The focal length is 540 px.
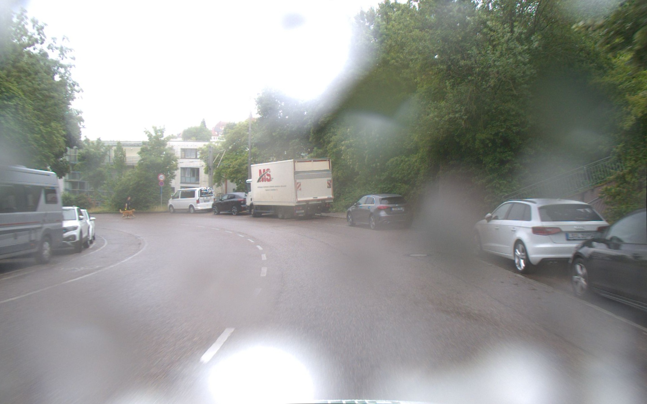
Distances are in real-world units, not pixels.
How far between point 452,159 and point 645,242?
683 inches

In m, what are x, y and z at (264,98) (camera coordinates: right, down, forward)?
(-7.12, -10.53, 59.69)

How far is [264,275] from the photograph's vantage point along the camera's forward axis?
10.8 meters

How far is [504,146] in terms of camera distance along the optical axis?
69.0 ft

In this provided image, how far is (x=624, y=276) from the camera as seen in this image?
715 cm

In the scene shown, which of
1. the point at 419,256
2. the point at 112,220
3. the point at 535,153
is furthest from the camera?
the point at 112,220

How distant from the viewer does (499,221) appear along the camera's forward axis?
481 inches

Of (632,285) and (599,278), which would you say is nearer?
(632,285)

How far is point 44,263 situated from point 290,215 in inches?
765

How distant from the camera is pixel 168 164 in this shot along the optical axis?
4992 cm

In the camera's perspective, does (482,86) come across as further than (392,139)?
No

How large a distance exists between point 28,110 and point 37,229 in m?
7.00

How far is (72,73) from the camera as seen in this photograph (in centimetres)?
2540

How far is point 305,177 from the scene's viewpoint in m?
31.4

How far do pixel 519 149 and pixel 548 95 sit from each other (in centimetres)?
223

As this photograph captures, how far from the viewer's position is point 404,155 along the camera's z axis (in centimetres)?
2932

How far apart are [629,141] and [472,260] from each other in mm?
5680

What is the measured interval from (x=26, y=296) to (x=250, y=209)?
28.7m

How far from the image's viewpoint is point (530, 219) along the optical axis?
10819mm

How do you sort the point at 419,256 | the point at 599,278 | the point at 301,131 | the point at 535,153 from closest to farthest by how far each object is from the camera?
the point at 599,278 → the point at 419,256 → the point at 535,153 → the point at 301,131

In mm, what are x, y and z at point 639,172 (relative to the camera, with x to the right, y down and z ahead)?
(8095, -646, 14159)

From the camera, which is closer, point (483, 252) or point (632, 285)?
point (632, 285)

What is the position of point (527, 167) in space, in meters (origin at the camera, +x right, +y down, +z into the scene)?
(7.70, -1.16, 21.12)
